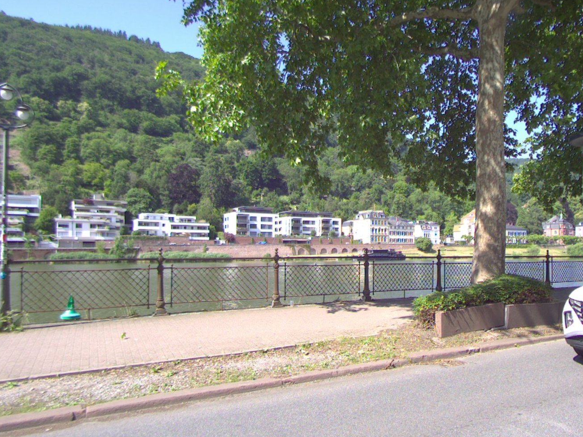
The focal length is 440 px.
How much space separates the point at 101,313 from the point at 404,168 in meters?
12.6

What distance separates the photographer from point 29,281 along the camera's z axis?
27.2ft

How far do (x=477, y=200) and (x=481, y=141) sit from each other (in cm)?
114

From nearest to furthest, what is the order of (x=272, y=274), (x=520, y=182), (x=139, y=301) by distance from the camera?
(x=139, y=301) < (x=272, y=274) < (x=520, y=182)

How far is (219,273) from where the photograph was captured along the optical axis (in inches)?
378

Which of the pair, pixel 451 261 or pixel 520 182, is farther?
pixel 520 182

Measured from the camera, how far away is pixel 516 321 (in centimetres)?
755

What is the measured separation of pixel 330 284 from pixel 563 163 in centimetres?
1516

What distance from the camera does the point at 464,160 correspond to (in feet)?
48.4

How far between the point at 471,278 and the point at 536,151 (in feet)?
52.6

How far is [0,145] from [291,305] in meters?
5.92

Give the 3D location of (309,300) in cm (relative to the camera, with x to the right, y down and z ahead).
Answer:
(45, 190, 1055)

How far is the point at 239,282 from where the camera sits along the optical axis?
9.85 m

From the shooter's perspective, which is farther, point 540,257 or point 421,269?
point 540,257

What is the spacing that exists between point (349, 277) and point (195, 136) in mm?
4928

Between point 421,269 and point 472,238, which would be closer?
point 472,238

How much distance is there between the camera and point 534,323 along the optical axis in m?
7.71

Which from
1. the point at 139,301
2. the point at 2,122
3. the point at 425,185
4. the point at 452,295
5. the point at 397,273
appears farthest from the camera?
the point at 425,185

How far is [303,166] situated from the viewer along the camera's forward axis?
400 inches

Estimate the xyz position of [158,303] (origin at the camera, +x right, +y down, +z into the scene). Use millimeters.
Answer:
(-2634, 1643, 9045)

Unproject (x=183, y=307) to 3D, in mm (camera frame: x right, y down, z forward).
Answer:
(-2249, 1813, 9451)

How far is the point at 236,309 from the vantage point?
924 centimetres

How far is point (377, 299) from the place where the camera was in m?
10.6
